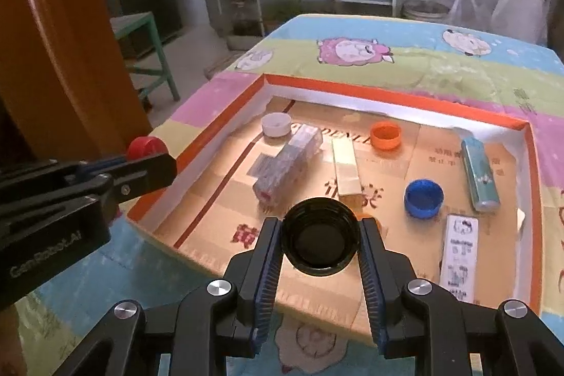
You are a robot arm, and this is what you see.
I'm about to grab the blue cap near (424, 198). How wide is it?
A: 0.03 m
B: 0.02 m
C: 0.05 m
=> A
